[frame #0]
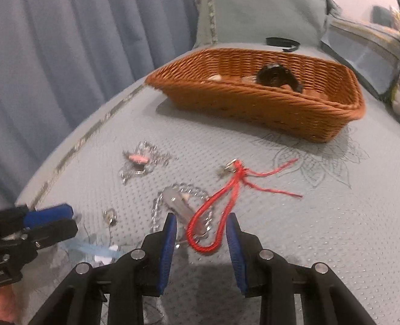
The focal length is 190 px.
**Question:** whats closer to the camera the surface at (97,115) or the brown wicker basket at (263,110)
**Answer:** the brown wicker basket at (263,110)

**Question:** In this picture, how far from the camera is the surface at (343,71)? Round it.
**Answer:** approximately 20 cm

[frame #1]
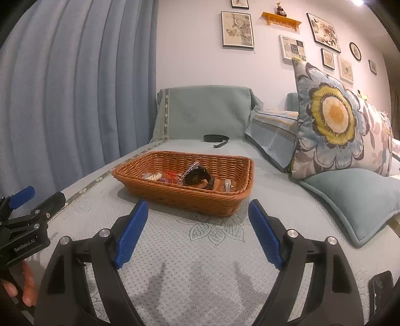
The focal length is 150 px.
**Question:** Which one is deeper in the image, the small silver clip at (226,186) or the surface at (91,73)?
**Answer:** the surface at (91,73)

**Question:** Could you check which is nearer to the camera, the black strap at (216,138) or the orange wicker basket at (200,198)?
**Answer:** the orange wicker basket

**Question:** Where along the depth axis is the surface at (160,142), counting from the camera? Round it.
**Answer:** approximately 111 cm

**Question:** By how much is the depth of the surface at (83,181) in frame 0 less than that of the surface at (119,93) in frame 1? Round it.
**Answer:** 56 cm

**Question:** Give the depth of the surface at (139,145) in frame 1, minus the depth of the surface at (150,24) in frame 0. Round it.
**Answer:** 44 cm

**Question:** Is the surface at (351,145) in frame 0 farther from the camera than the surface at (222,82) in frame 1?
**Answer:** no

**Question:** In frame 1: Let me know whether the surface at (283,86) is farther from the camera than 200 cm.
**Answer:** no

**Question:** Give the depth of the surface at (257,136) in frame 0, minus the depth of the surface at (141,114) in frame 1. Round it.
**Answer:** -91 cm

